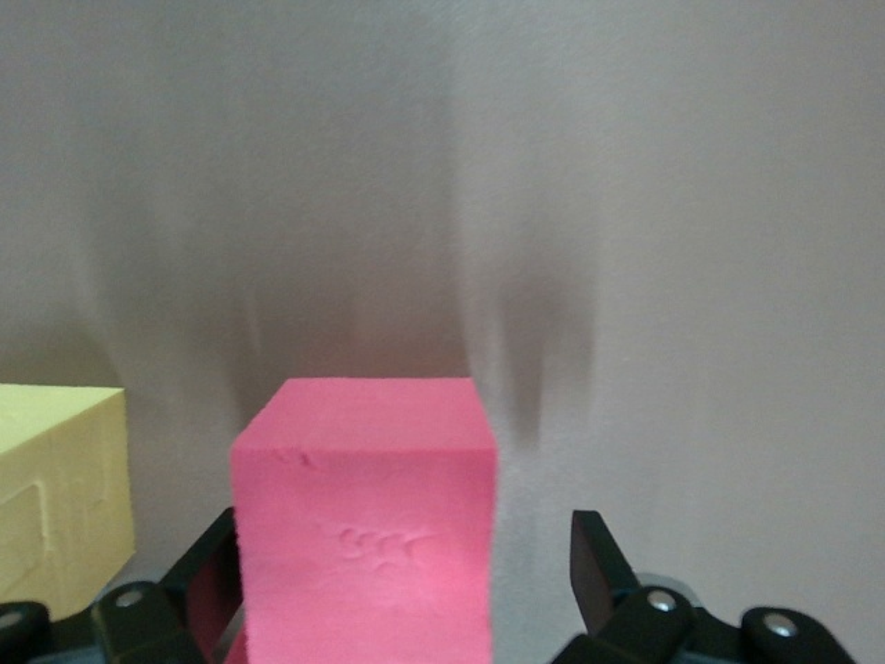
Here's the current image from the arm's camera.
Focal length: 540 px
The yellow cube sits 0.101 m from the gripper's fingertips.
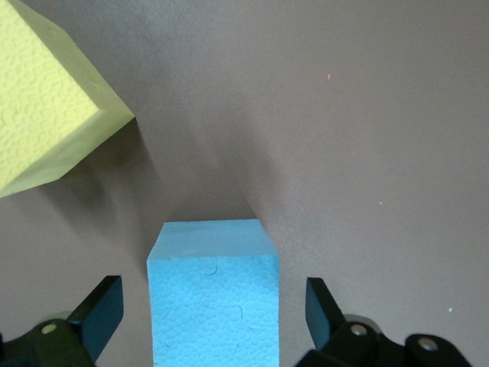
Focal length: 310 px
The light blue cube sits 0.025 m from the gripper's fingertips.
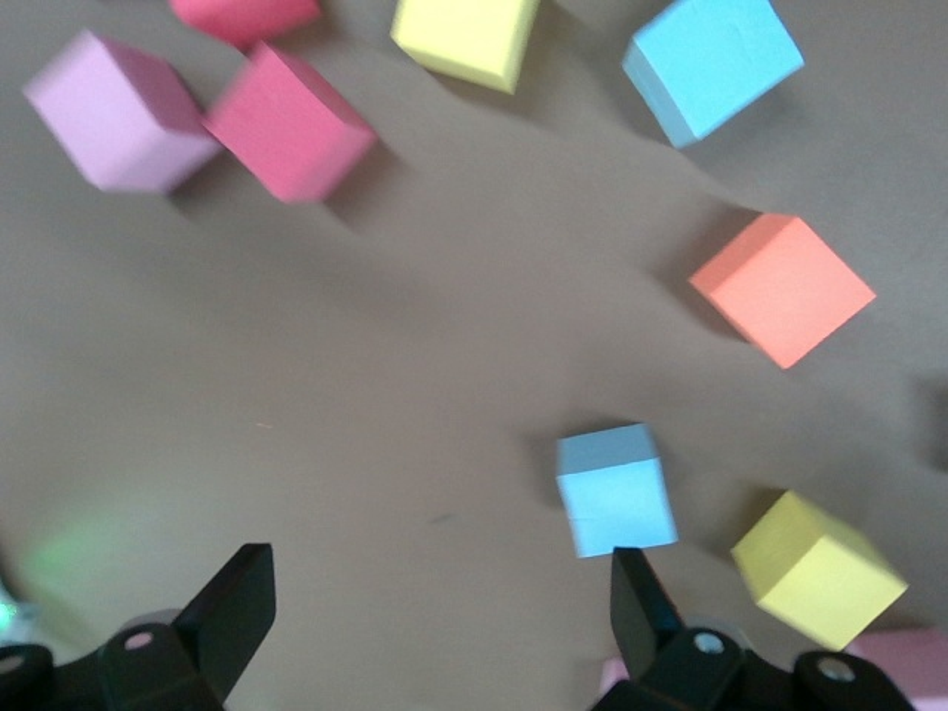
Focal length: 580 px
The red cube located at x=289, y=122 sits 0.270 m from the gripper's fingertips.
